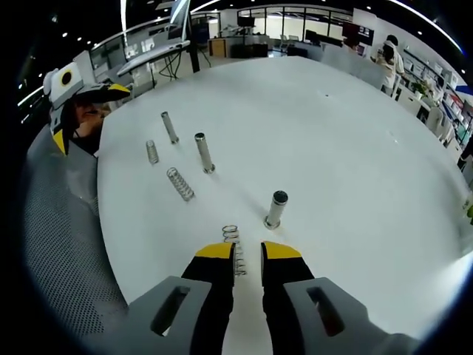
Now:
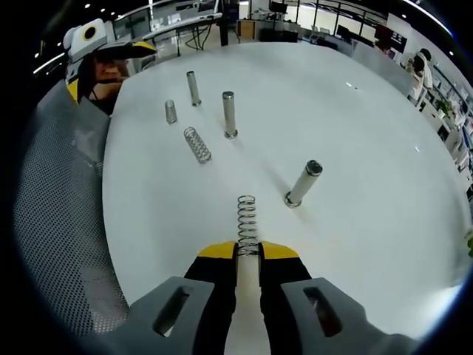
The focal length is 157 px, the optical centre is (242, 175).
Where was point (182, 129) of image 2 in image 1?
[164, 169]
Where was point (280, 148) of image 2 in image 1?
[255, 175]
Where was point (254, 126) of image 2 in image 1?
[229, 157]
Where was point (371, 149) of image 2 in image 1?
[345, 157]
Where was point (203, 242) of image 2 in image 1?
hidden
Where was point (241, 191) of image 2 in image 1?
[224, 220]
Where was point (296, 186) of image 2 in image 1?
[271, 212]
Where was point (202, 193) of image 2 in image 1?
[191, 227]
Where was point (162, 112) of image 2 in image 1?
[144, 152]
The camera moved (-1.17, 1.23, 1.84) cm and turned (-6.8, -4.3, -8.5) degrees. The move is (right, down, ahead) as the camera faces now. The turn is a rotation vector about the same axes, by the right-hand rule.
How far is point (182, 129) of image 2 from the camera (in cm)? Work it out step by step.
In image 1: (164, 169)
Lens distortion: too large to triangulate
Depth by eye: about 19.9 cm
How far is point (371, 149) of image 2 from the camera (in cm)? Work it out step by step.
In image 1: (345, 157)
Lens distortion: too large to triangulate
Depth by eye: about 18.4 cm
